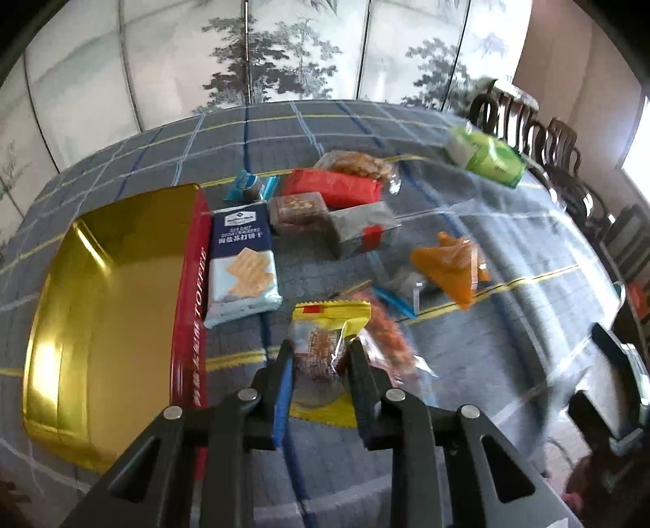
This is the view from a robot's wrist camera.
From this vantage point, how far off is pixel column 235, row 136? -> about 351 mm
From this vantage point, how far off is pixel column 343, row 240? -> about 196 mm
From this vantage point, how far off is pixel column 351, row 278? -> about 206 mm
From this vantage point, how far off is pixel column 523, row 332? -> about 177 mm
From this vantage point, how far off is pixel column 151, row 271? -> about 197 mm
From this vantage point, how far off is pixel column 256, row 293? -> about 175 mm
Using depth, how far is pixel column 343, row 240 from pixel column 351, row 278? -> about 33 mm
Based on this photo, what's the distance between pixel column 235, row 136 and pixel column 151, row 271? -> about 281 mm
